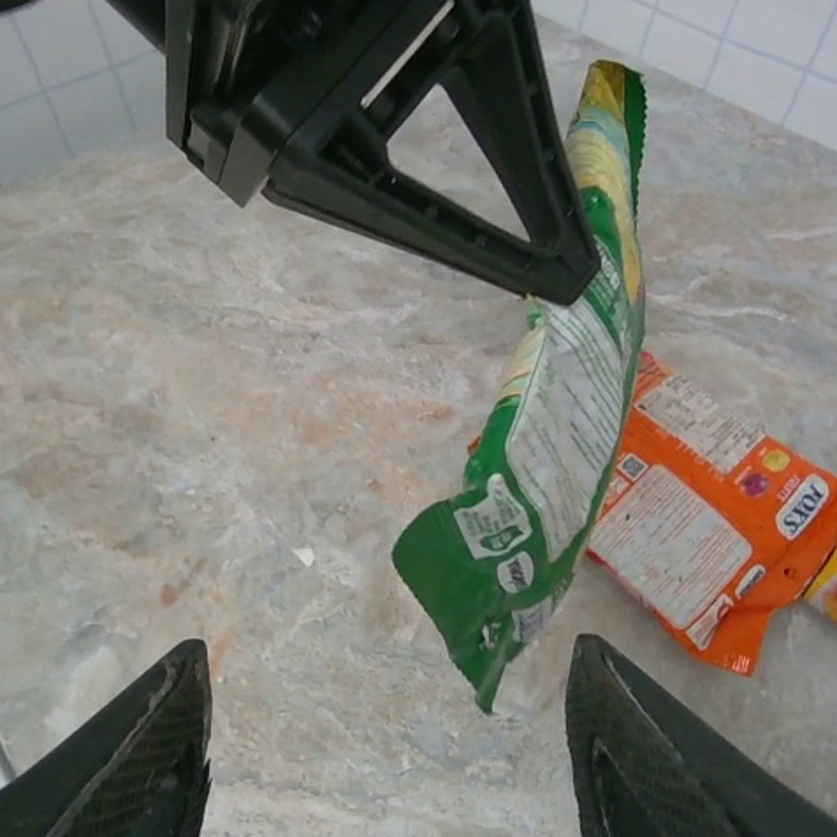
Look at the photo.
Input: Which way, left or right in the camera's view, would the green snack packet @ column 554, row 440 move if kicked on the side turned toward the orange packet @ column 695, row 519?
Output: Left.
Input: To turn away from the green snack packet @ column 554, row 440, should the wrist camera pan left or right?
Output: Left.
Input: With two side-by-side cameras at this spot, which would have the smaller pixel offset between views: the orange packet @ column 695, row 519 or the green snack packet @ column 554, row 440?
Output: The orange packet.
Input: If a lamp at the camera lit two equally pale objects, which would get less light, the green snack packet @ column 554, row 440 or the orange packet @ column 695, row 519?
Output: The orange packet.
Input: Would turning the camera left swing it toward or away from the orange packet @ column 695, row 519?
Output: Away from.
